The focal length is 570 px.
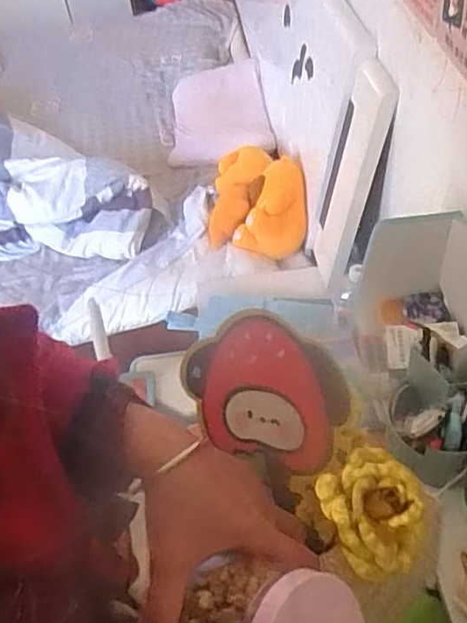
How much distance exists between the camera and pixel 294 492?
43.3 cm

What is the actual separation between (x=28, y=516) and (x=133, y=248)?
110.7 centimetres

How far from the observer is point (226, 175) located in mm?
1449

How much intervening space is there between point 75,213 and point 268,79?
781 mm

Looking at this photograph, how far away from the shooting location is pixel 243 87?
172.5 cm

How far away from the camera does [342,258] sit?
4.232 feet

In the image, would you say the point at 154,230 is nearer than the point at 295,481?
No

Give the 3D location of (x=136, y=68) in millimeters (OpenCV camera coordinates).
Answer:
(-351, -877, 2018)

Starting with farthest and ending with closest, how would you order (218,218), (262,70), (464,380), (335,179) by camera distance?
1. (262,70)
2. (218,218)
3. (335,179)
4. (464,380)

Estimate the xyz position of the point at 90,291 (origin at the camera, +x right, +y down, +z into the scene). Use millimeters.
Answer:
(-330, -48, 1337)

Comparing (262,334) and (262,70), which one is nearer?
(262,334)

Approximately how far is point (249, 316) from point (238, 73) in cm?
155.1

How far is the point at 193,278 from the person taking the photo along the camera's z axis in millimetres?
1337

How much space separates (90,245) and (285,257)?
0.480 m

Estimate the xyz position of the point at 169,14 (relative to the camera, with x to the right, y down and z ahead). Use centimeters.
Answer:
(-25.9, -120.0, 223.8)

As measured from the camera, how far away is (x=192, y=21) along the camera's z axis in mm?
2186

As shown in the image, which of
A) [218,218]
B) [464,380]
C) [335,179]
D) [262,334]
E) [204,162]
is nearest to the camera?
[262,334]

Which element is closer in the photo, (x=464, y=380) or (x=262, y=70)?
(x=464, y=380)

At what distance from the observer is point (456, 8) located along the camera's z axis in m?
0.666

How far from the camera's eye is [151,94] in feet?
6.302

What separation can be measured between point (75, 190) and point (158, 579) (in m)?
1.217

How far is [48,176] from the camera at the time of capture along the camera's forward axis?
1.436 m

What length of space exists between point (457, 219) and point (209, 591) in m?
0.526
